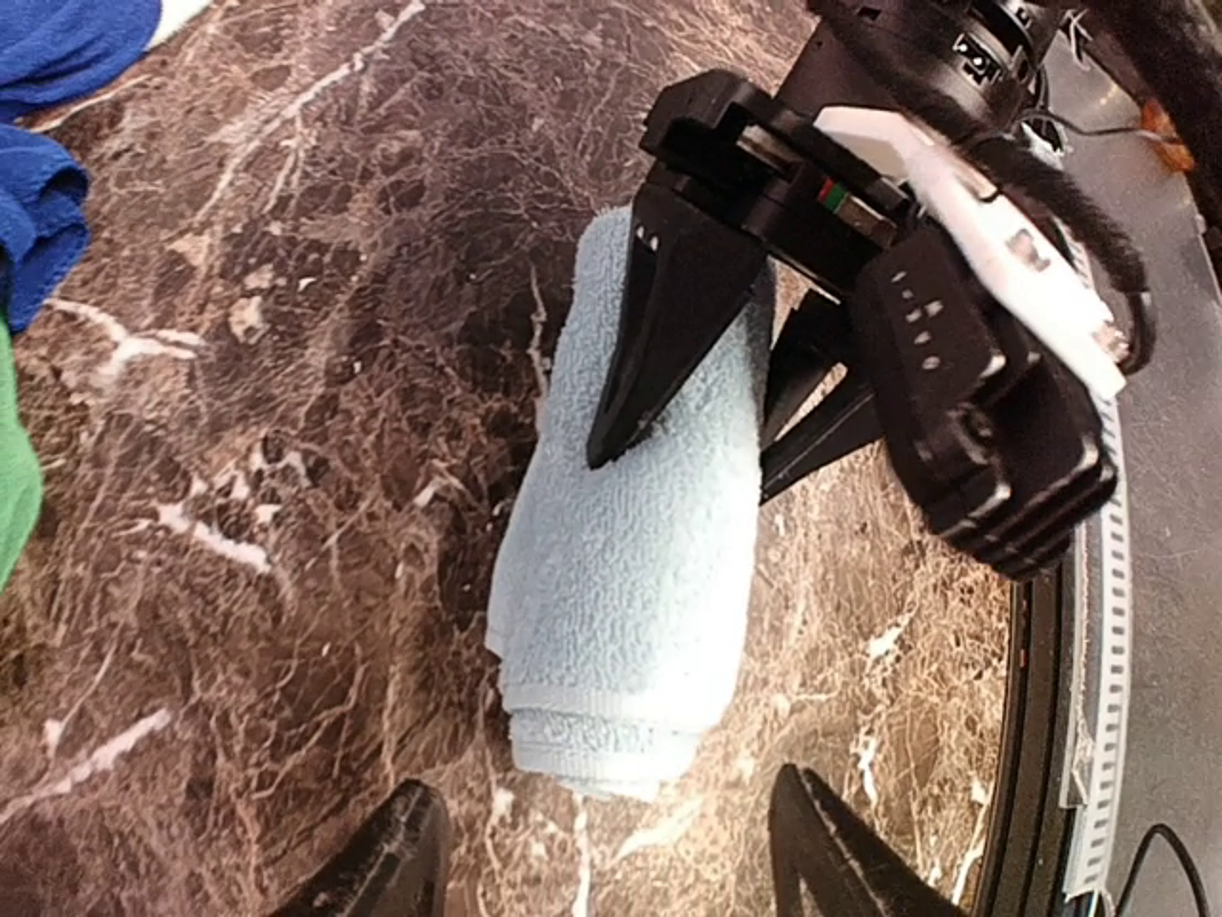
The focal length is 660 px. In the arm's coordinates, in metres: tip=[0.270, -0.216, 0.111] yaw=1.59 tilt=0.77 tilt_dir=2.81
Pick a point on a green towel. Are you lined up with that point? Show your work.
Green towel: pixel (27, 476)
Where the gripper would land if lowered straight down: (539, 759)
Gap right in the picture ≈ -0.149 m
Gap up in the picture ≈ 0.063 m
Picture right, in the arm's axes = (cos(yaw), sin(yaw)) = (cos(1.59), sin(1.59)) = (-0.019, 1.000)
Picture up, in the arm's axes = (-sin(yaw), cos(yaw)) = (-1.000, -0.019)
Move = gap right × picture right + gap up × picture up = -0.149 × (-0.019, 1.000) + 0.063 × (-1.000, -0.019) = (-0.060, -0.150) m
New position = tip + move = (0.270, -0.216) + (-0.060, -0.150) = (0.210, -0.366) m
Length of the move = √((-0.060)² + (-0.150)²) = 0.162 m
Lined up (within 0.02 m)? 0.162 ≥ 0.02, so no
